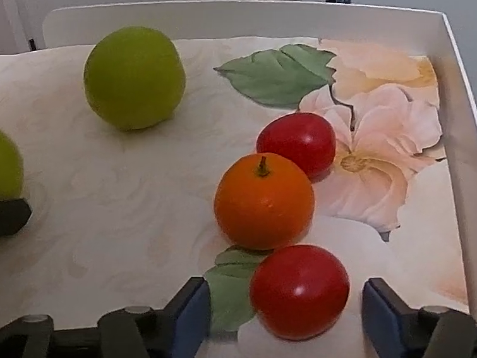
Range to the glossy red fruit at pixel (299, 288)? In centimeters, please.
14.5 cm.

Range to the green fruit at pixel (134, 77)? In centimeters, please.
21.5 cm.

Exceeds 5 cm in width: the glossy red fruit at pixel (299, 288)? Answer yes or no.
No.

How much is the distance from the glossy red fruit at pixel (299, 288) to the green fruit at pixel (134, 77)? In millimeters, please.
133 mm.

